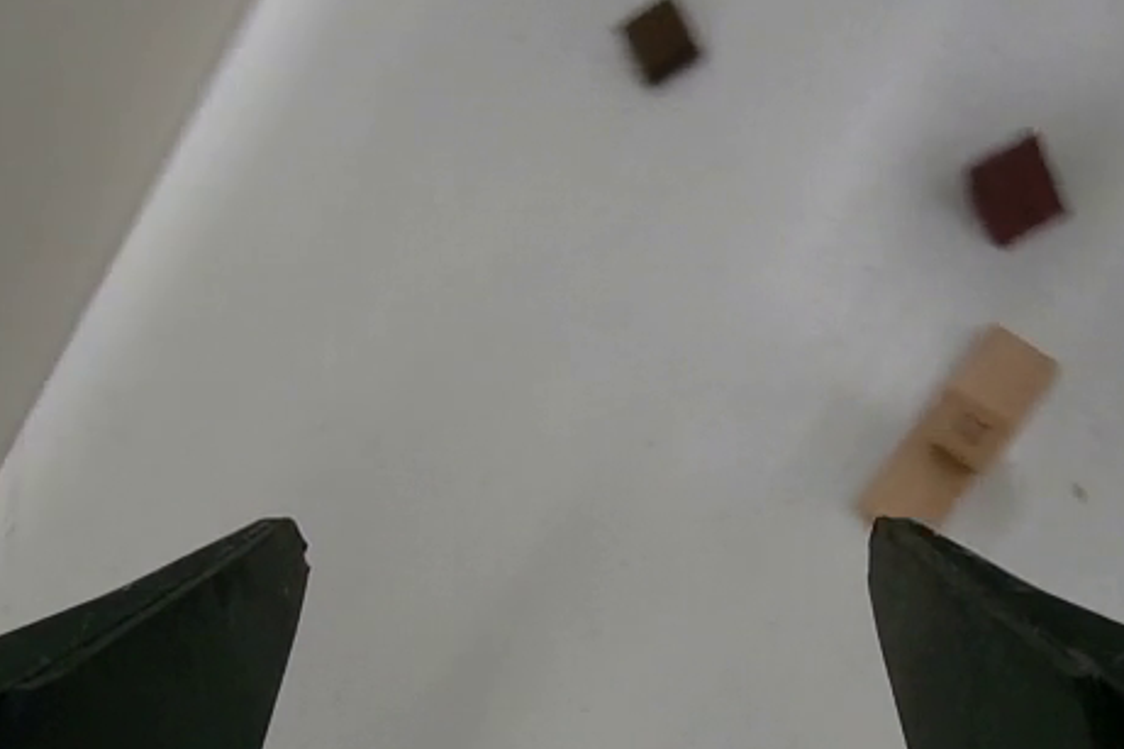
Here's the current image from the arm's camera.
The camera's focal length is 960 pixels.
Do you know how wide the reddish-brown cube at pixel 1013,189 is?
31 mm
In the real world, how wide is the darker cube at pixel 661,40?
28 mm
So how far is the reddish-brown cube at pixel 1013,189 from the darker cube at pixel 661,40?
164 mm
